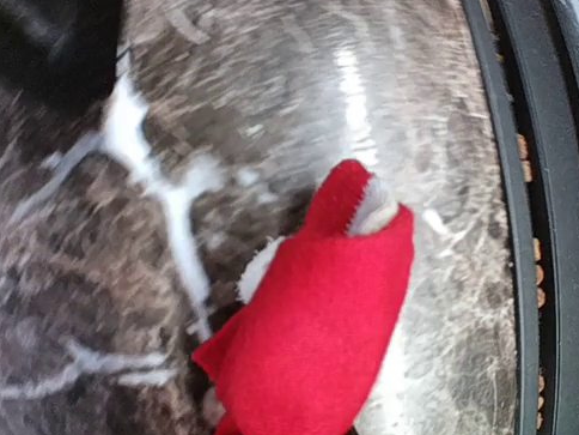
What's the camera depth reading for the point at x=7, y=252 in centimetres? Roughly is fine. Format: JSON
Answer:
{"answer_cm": 10}
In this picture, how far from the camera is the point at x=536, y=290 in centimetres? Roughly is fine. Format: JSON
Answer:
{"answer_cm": 12}
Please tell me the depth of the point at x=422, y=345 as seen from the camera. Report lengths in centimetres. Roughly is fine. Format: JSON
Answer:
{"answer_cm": 12}
